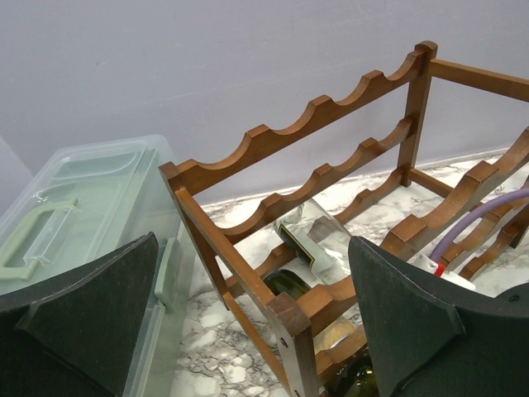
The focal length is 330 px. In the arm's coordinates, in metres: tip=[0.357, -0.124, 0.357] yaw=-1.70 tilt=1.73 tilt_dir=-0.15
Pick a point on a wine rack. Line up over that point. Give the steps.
Wine rack: pixel (296, 320)
Going straight down, the gripper lands at: (278, 354)
Gap right in the image ≈ 0.015 m
Gap up in the image ≈ 0.001 m
Image right, in the arm's axes = (cos(yaw), sin(yaw)) = (cos(-1.70), sin(-1.70)) = (-0.129, -0.992)
Image up, in the arm's axes = (-sin(yaw), cos(yaw)) = (0.992, -0.129)
Move = gap right × image right + gap up × image up = 0.015 × (-0.129, -0.992) + 0.001 × (0.992, -0.129) = (-0.001, -0.015) m
Goal = tip + move = (0.357, -0.124) + (-0.001, -0.015) = (0.356, -0.139) m
Distance to move = √((-0.001)² + (-0.015)²) = 0.015 m
Lined up before moving (within 0.02 m)? 0.015 < 0.02, so yes
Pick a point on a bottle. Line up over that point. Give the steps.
Bottle: pixel (316, 236)
Going straight down, the gripper lands at: (278, 354)
Gap right in the image ≈ 0.049 m
Gap up in the image ≈ 0.237 m
Image right, in the arm's axes = (cos(yaw), sin(yaw)) = (cos(-1.70), sin(-1.70)) = (-0.129, -0.992)
Image up, in the arm's axes = (-sin(yaw), cos(yaw)) = (0.992, -0.129)
Move = gap right × image right + gap up × image up = 0.049 × (-0.129, -0.992) + 0.237 × (0.992, -0.129) = (0.229, -0.079) m
Goal = tip + move = (0.357, -0.124) + (0.229, -0.079) = (0.586, -0.203) m
Distance to move = √(0.229² + (-0.079)²) = 0.242 m
Lined up before moving (within 0.02 m)? 0.242 ≥ 0.02, so no
